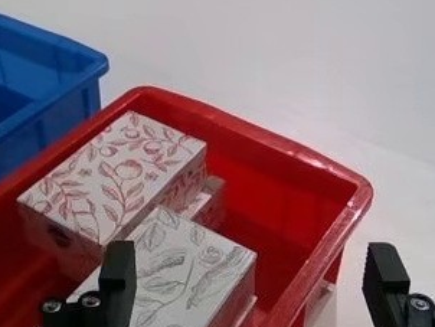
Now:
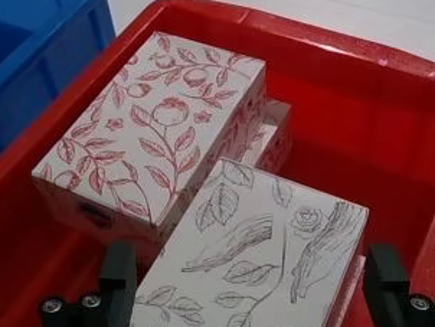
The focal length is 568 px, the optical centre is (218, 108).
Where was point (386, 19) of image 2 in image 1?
[323, 128]
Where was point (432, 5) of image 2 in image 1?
[363, 122]
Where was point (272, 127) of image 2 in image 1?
[208, 195]
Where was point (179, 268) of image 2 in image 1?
hidden
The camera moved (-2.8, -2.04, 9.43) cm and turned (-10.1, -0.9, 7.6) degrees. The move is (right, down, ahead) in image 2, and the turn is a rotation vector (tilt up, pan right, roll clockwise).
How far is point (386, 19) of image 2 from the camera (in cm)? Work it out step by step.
In image 1: (323, 128)
Lens distortion: small
Without the rotation = (323, 128) rotated by (10.1, 0.9, -7.6) degrees = (329, 13)
Parallax in x = 329 − 386 = -57 px
Pixels from centre = 329 − 218 = 111 px
Depth = (focal length × move right − pixels from centre × move ahead) ÷ parallax = (568 × (-2.8) − 111 × 9.43) ÷ (-57) = (-1590.4 − 1046.73) ÷ (-57) = -2637.13 ÷ (-57) = 46.3 cm
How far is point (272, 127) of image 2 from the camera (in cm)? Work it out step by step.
In image 1: (208, 195)
Lens distortion: small
Without the rotation = (208, 195) rotated by (10.1, 0.9, -7.6) degrees = (222, 94)
Parallax in x = 222 − 272 = -50 px
Pixels from centre = 222 − 218 = 4 px
Depth = (focal length × move right − pixels from centre × move ahead) ÷ parallax = (568 × (-2.8) − 4 × 9.43) ÷ (-50) = (-1590.4 − 37.72) ÷ (-50) = -1628.12 ÷ (-50) = 32.6 cm
